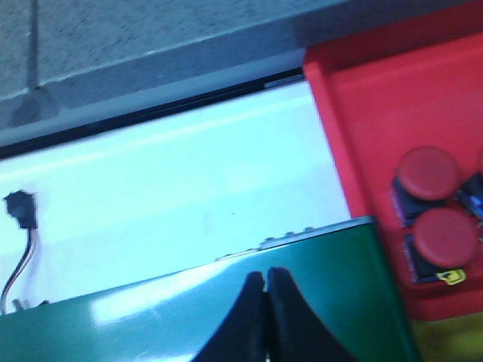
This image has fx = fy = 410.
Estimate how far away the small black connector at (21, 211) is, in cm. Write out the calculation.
Real size ≈ 3.6 cm
Opposite edges: (17, 191), (25, 228)
Size in pixels = √((25 − 17)² + (228 − 191)²) = 38 px
Distance from the camera = focal length × real size ÷ size in pixels = 410 × 3.6 ÷ 38 = 38.8 cm
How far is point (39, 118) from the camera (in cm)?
35.6
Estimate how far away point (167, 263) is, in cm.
35.6
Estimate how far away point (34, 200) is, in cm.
40.0
